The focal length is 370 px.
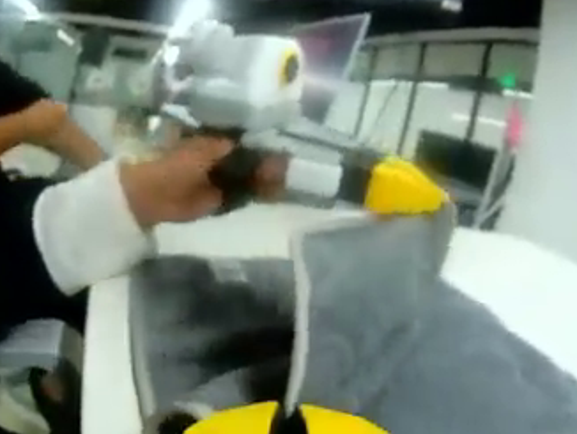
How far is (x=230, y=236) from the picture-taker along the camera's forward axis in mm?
442

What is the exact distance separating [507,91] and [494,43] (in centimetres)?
58.8

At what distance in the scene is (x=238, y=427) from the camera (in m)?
0.088

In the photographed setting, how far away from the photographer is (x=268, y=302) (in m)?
0.291

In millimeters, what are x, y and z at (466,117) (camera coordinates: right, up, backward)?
(1866, 1052, -3537)

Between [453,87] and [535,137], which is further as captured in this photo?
[453,87]

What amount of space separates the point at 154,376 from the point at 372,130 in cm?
491.0

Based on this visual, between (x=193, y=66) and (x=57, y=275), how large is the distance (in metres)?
0.198

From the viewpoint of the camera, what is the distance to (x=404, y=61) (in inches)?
171.32

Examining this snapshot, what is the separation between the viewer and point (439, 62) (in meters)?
3.858

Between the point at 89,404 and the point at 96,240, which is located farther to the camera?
the point at 96,240

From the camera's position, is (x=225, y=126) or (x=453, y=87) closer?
(x=225, y=126)

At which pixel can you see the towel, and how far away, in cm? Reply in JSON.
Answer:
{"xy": [464, 395], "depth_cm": 21.0}

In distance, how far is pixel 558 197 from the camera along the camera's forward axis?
213.5cm

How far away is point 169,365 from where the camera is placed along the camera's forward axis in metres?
0.192

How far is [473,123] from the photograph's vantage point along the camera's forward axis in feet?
11.378

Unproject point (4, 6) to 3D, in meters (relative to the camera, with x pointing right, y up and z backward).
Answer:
(-3.602, 2.786, -3.208)

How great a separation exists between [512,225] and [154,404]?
283.0cm
